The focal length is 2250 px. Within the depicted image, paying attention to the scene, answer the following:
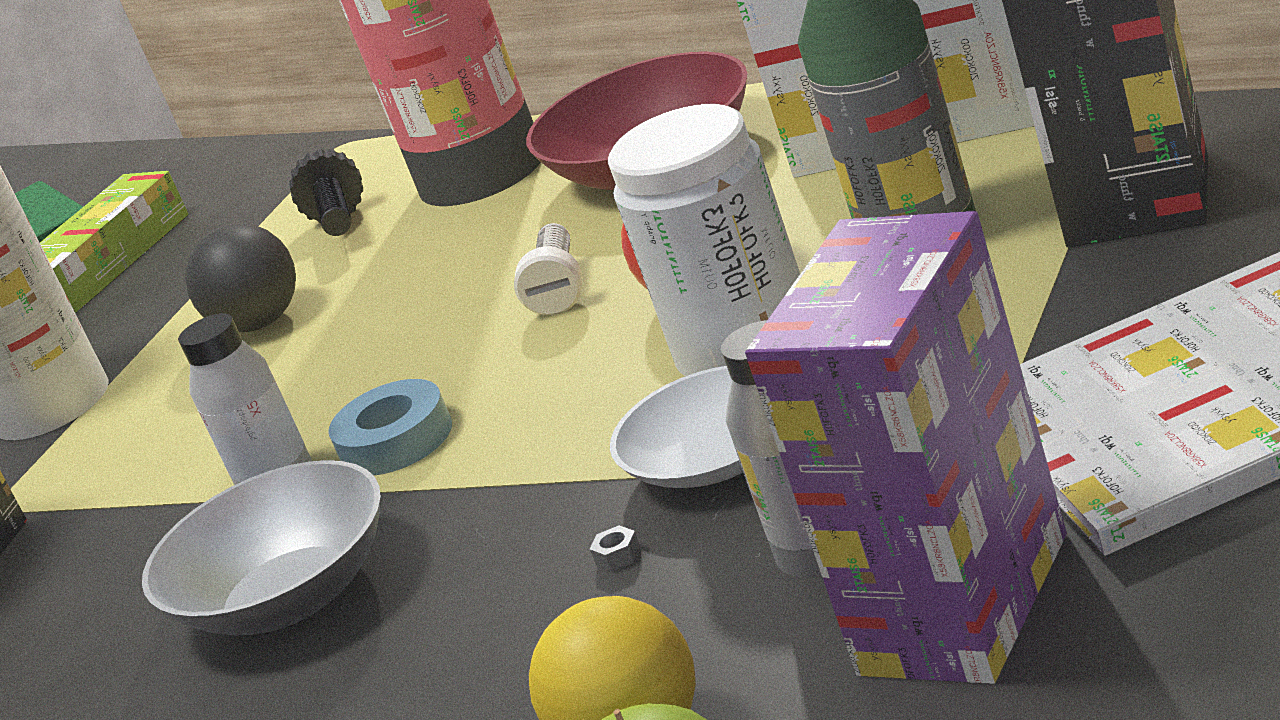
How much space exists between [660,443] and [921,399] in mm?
295

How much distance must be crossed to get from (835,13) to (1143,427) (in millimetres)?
288

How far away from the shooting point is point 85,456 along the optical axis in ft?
4.295

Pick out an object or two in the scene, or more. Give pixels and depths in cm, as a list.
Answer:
- ball (241, 275): 134.3 cm
- box (911, 445): 82.4 cm

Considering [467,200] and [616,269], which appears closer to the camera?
[616,269]

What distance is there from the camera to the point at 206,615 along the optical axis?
3.407 feet

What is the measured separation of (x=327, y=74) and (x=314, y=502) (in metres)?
1.005

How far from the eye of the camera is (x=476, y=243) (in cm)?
139.2

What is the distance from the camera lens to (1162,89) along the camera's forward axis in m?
1.092

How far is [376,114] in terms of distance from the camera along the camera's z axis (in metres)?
2.070

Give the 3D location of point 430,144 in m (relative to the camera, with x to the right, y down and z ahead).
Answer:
(-0.134, -0.137, 1.433)

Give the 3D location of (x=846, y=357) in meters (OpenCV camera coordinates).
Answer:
(0.075, -0.001, 0.813)

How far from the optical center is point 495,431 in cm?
117.7

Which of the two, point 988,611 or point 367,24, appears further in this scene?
point 367,24

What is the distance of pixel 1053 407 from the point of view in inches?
39.52

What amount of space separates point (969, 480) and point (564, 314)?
0.450 meters

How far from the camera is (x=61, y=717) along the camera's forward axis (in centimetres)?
107.3

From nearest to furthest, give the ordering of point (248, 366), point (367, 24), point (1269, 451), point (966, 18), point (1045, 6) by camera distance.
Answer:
point (1269, 451)
point (1045, 6)
point (248, 366)
point (966, 18)
point (367, 24)
